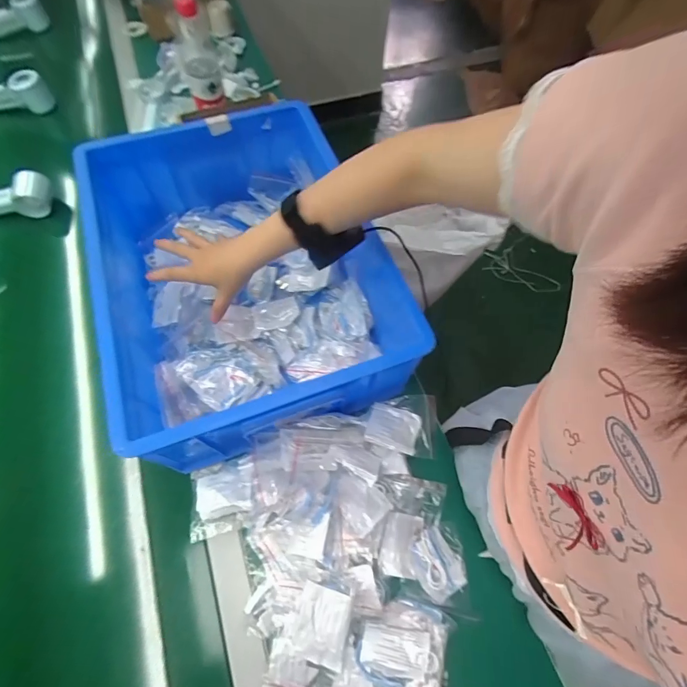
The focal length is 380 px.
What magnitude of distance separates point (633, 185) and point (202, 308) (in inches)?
21.15

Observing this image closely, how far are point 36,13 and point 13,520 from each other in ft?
3.704

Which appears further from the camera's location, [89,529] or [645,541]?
[89,529]

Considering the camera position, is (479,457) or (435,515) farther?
(435,515)

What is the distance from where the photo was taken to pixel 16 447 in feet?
2.619

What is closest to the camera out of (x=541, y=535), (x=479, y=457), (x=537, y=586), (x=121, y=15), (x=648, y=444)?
(x=648, y=444)

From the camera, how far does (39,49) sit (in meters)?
0.962

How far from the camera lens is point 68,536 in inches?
32.36

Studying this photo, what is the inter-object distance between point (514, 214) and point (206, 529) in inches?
18.59

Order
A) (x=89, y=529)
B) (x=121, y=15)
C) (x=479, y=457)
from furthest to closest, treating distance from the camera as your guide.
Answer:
(x=121, y=15) → (x=89, y=529) → (x=479, y=457)

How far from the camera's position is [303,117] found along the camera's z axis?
1.946 feet

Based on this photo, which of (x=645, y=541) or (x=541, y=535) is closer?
(x=645, y=541)

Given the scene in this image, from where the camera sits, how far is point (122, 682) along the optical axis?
0.718 m

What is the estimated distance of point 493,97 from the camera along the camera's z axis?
2233 mm

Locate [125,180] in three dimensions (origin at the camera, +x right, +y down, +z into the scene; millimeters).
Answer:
(-340, -253, 596)

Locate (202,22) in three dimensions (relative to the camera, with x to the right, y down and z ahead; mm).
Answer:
(-351, -799, 954)

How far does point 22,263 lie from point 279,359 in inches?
24.29

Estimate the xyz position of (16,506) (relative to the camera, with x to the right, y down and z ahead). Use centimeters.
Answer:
(-66.5, 33.1, 77.5)

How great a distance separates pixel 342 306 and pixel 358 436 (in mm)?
203

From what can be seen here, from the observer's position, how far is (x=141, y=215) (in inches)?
25.39

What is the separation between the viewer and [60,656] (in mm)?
691

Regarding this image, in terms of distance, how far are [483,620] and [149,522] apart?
2.551 feet

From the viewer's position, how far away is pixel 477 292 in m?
0.784
